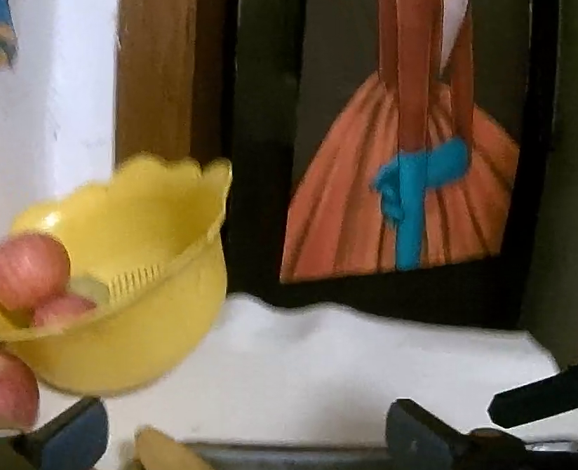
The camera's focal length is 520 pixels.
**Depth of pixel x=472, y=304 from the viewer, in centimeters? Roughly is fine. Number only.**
116

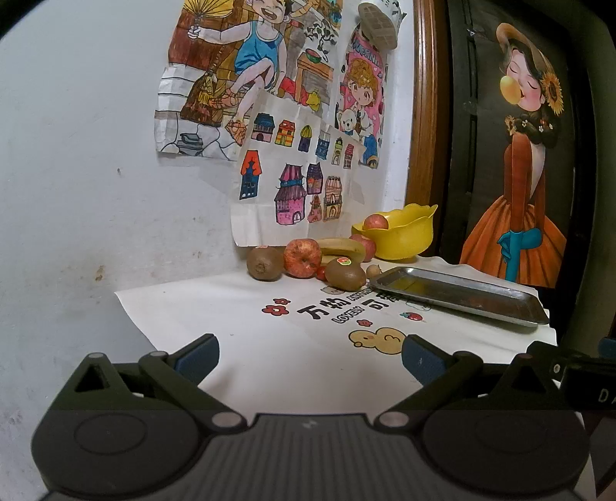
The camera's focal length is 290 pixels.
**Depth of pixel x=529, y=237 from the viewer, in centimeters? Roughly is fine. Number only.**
96

